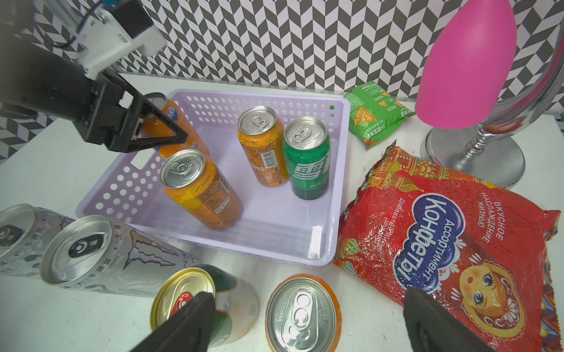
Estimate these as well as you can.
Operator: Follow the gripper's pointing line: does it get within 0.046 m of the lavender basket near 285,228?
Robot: no
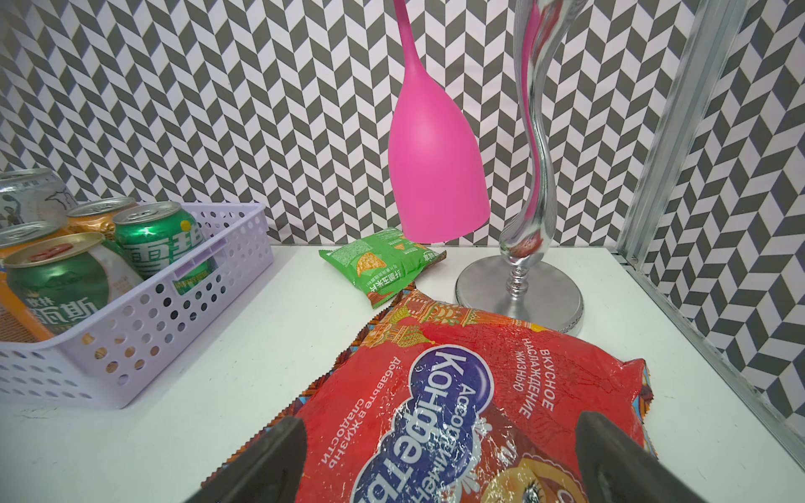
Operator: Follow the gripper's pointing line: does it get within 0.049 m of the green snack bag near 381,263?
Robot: no
